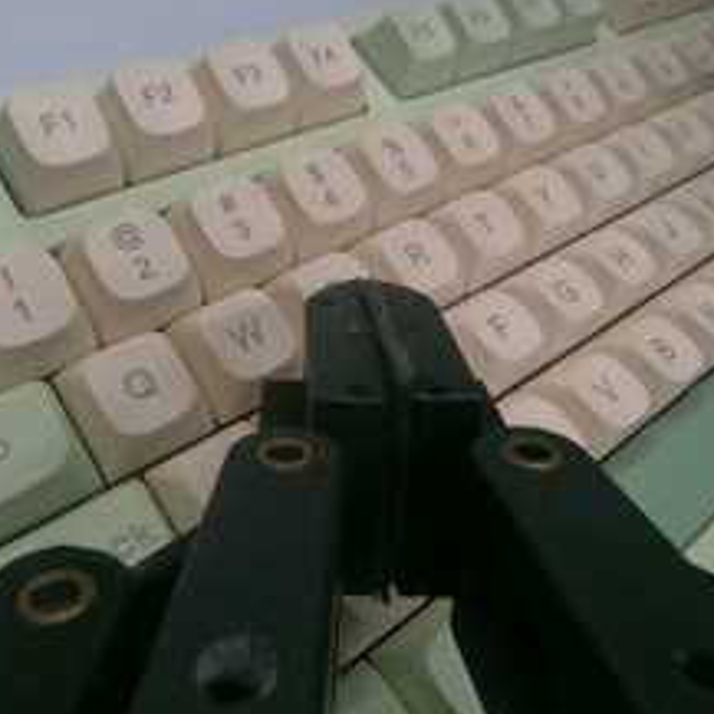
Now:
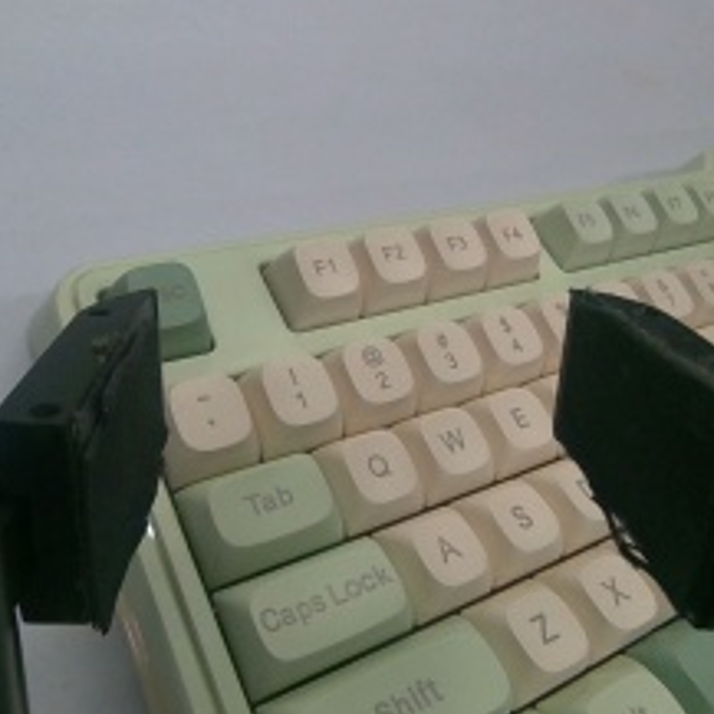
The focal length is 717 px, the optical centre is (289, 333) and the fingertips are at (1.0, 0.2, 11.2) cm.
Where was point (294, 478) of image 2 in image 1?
[13, 420]
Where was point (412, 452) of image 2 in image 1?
[188, 358]
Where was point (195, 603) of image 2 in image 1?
out of view
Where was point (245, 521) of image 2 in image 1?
out of view
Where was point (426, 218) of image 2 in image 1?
[208, 45]
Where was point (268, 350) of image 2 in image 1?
out of view
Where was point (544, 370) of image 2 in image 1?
[373, 226]
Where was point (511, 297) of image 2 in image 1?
[329, 139]
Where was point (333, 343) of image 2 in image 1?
[82, 226]
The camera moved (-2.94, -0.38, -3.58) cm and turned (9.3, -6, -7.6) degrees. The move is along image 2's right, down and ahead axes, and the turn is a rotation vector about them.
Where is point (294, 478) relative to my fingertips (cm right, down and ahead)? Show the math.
Match in image 1: (13, 420)
Lens distortion: small
Without the rotation = (13, 420) rotated by (-9.3, 6, 7.6) degrees = (73, 503)
Disparity in x = 73 - 294 = -221 px
Pixels from centre = 73 - 289 = -216 px
Depth = (focal length · move right - pixels from centre · move ahead) / disparity = (717 · (-2.94) - (-216) · (-3.58)) / (-221) = (-2107.98 - 773.28) / (-221) = -2881.26 / (-221) = 13.0 cm
Right of the camera = (x - centre x) · depth / focal length = (294 - 289) · 13.0 / 717 = 0.1 cm
Down from the camera = (y - centre y) · depth / focal length = (478 - 333) · 13.0 / 717 = 2.6 cm
From the fingertips = (right, down, depth) - fingertips = (0.1, 2.6, 13.0) - (1.0, 0.2, 11.2) = (-0.9, 2.4, 1.8) cm
Would closing now pinch that exact spot? no
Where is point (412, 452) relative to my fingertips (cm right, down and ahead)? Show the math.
Match in image 1: (188, 358)
Lens distortion: small
Without the rotation = (188, 358) rotated by (-9.3, 6, 7.6) degrees = (252, 466)
Disparity in x = 252 - 412 = -160 px
Pixels from centre = 252 - 289 = -37 px
Depth = (focal length · move right - pixels from centre · move ahead) / disparity = (717 · (-2.94) - (-37) · (-3.58)) / (-160) = (-2107.98 - 132.46) / (-160) = -2240.44 / (-160) = 14.0 cm
Right of the camera = (x - centre x) · depth / focal length = (412 - 289) · 14.0 / 717 = 2.4 cm
Down from the camera = (y - centre y) · depth / focal length = (452 - 333) · 14.0 / 717 = 2.3 cm
From the fingertips = (right, down, depth) - fingertips = (2.4, 2.3, 14.0) - (1.0, 0.2, 11.2) = (1.4, 2.1, 2.8) cm
Would closing now pinch that exact spot? no
